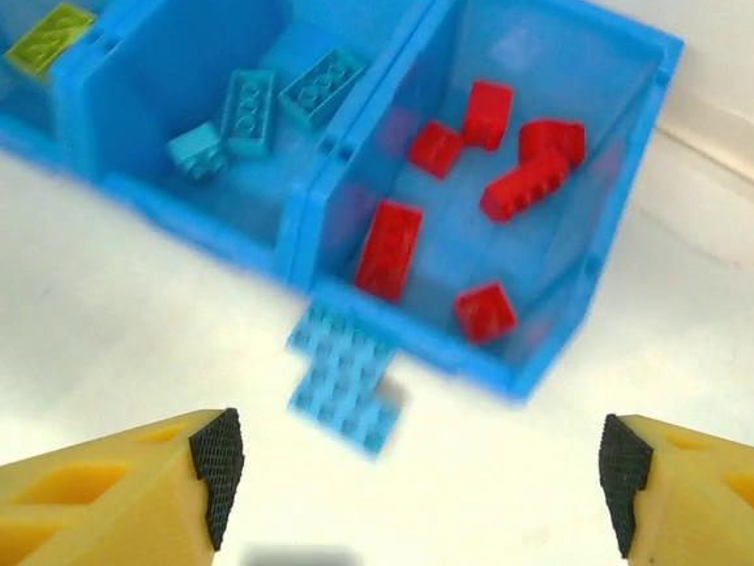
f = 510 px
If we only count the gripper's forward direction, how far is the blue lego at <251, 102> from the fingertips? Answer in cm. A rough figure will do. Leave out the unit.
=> 32
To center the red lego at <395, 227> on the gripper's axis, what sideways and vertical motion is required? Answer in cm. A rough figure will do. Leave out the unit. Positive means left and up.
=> (2, -7)
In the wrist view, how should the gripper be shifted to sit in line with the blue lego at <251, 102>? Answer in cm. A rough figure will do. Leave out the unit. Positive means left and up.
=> (13, 0)
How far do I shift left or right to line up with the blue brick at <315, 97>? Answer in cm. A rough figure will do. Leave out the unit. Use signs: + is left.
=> 8
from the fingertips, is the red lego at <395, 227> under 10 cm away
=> No.
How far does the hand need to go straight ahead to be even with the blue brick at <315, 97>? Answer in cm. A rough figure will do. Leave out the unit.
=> 33
